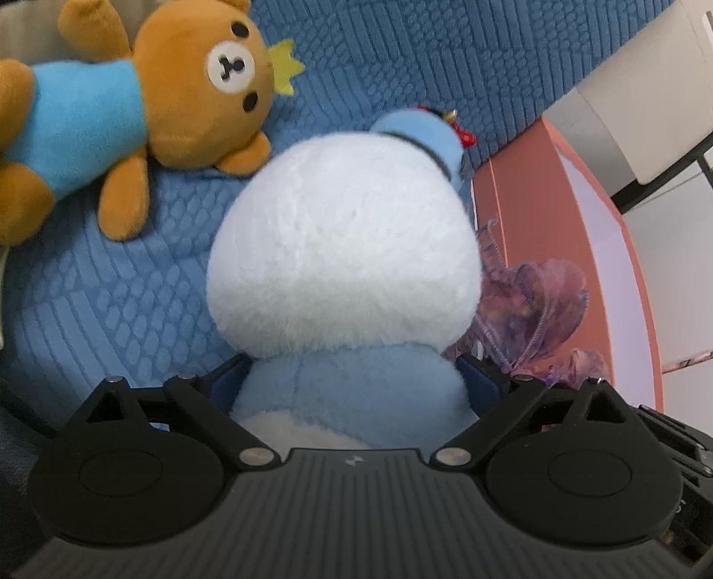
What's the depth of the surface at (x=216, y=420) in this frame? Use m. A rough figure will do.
0.07 m

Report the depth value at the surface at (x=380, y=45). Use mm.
265 mm

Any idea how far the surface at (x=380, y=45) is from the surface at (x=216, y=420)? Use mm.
340 mm

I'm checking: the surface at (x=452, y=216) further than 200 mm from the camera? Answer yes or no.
No

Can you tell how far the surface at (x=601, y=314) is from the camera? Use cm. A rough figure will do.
21 cm

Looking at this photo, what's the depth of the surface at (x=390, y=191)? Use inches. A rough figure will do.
4 in

